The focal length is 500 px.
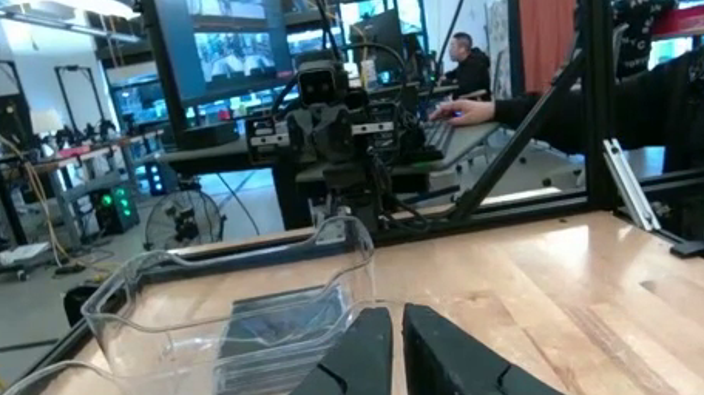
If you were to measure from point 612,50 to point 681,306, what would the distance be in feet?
1.28

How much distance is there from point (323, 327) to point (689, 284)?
369 millimetres

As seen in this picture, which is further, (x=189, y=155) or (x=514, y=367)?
(x=189, y=155)

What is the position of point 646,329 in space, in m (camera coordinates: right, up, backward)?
(0.256, -0.115, -0.430)

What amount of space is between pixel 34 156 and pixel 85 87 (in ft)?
3.44

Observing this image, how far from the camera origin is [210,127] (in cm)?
125.1

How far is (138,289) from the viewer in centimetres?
74.1

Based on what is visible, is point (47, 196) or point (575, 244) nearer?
point (575, 244)

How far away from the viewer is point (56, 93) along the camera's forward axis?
4613mm

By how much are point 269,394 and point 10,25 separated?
5.28 m

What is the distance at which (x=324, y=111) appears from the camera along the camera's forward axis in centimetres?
57.8

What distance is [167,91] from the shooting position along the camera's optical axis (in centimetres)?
118.9

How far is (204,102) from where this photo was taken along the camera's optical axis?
127.8cm

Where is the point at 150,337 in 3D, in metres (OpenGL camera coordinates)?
(-0.172, -0.119, -0.415)

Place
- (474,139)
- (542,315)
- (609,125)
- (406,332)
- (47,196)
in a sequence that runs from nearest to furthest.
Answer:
(406,332) < (542,315) < (609,125) < (474,139) < (47,196)

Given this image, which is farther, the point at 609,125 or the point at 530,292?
the point at 609,125

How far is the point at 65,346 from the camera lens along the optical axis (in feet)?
1.83

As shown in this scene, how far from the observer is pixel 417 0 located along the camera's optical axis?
4554mm

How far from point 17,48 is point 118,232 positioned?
1867mm

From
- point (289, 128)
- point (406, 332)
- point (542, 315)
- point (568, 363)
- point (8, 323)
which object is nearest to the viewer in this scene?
point (406, 332)

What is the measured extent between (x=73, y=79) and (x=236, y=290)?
15.844 feet

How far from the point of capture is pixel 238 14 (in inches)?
58.82

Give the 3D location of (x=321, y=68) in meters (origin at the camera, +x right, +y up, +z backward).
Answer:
(-0.036, 0.151, -0.599)
